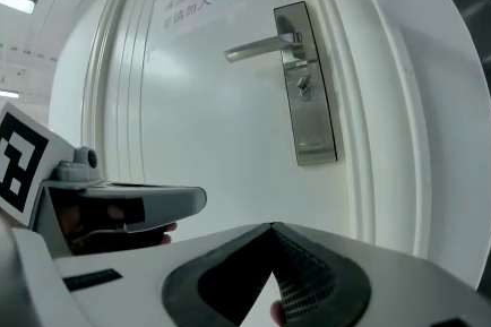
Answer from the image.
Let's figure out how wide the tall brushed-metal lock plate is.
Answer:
I'd estimate 0.071 meters.
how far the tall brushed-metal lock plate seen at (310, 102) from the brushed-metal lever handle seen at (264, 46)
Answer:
Around 0.123 meters, point to point.
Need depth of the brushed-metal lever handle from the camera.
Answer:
I'd say 0.258 meters.
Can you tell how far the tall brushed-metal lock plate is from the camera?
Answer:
The camera is 0.294 meters from the tall brushed-metal lock plate.
